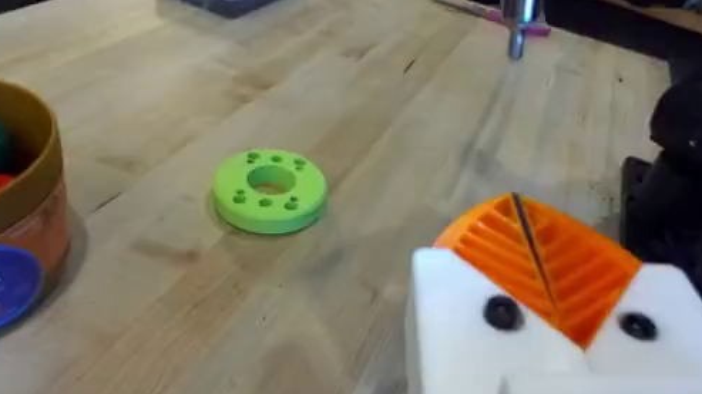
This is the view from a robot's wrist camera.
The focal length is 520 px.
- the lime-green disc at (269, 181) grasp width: 8.4 cm.
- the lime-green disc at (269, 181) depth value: 42.5 cm.
